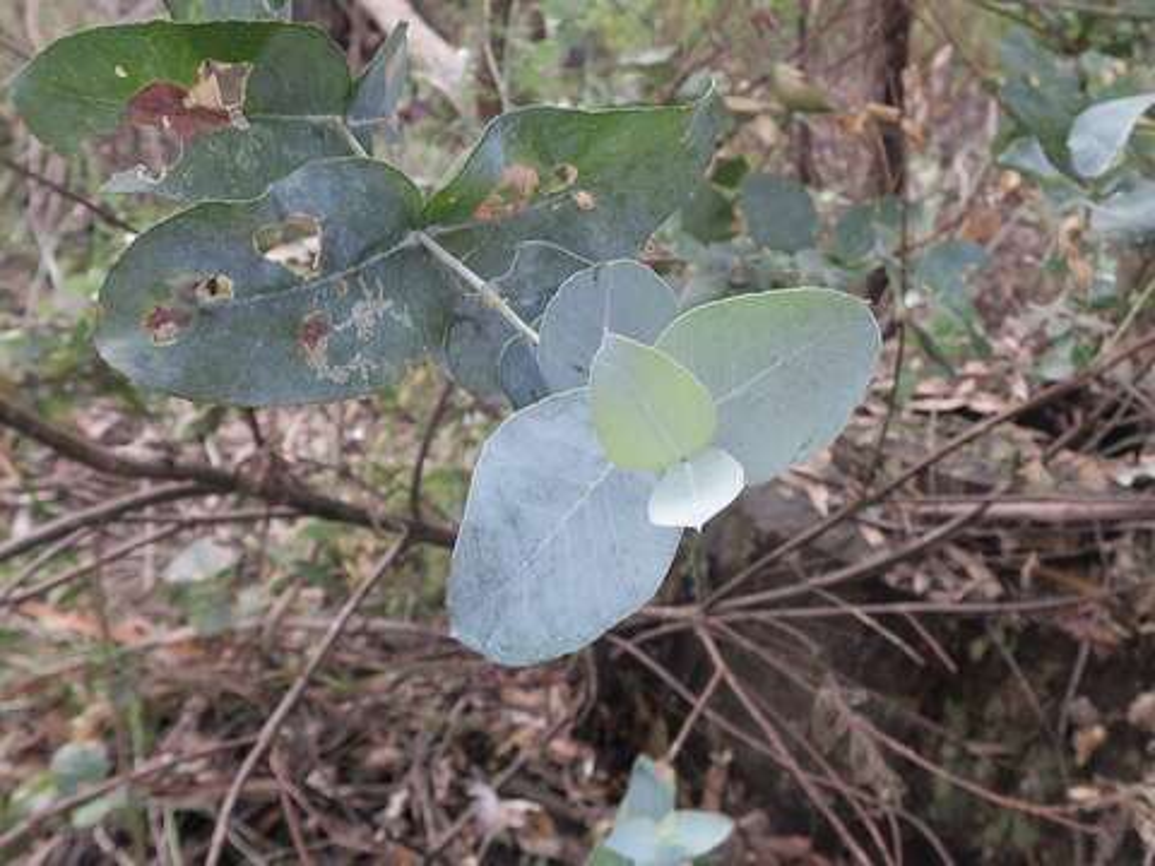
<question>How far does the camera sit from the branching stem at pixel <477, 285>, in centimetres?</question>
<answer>Approximately 35.9 cm.</answer>
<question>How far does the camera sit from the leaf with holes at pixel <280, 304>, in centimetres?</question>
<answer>Approximately 35.6 cm.</answer>
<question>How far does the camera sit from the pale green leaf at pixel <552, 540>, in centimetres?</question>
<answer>Approximately 32.2 cm.</answer>
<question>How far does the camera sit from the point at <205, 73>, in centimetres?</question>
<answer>Approximately 35.3 cm.</answer>
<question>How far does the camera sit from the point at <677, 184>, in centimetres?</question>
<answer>Approximately 36.6 cm.</answer>
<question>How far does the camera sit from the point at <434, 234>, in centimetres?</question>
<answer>Approximately 37.3 cm.</answer>
